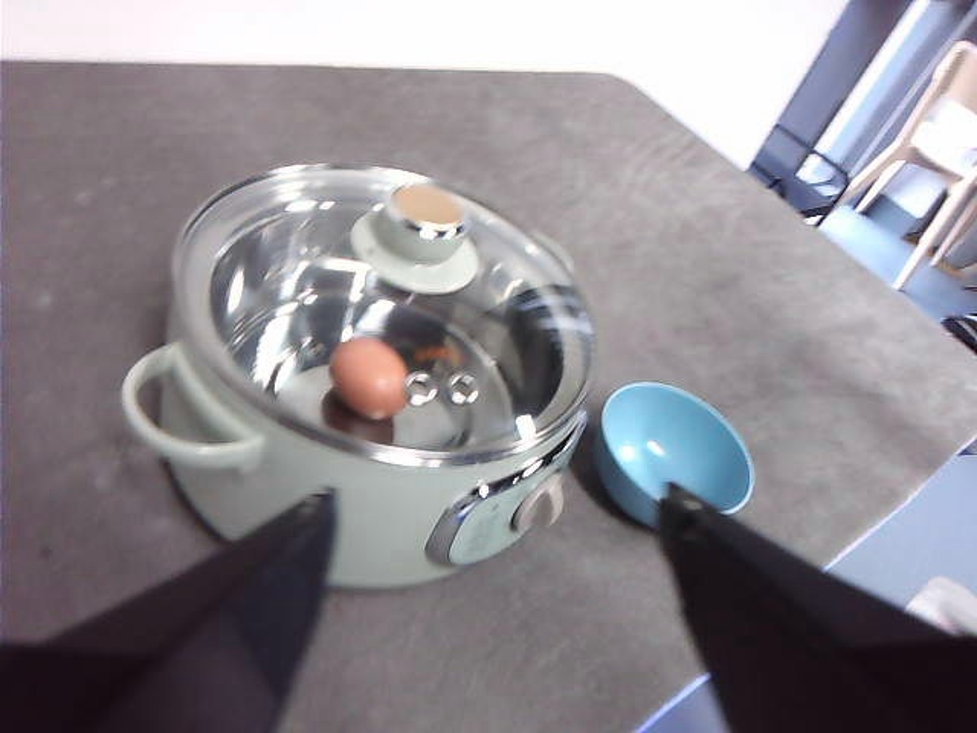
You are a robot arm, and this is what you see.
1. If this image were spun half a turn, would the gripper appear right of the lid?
no
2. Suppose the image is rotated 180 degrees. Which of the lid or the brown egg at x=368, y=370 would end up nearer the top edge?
the brown egg
